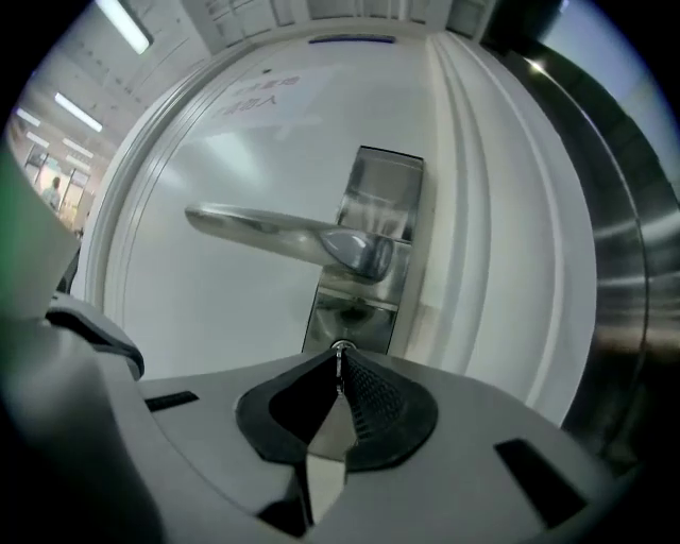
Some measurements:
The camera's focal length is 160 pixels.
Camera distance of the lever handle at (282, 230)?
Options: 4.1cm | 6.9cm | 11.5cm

6.9cm

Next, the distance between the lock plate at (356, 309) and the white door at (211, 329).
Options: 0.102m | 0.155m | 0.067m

0.155m

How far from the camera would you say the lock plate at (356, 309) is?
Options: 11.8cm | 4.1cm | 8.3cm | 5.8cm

11.8cm

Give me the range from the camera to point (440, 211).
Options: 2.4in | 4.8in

4.8in

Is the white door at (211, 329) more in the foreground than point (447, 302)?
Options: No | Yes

No

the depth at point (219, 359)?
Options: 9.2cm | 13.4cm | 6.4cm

13.4cm

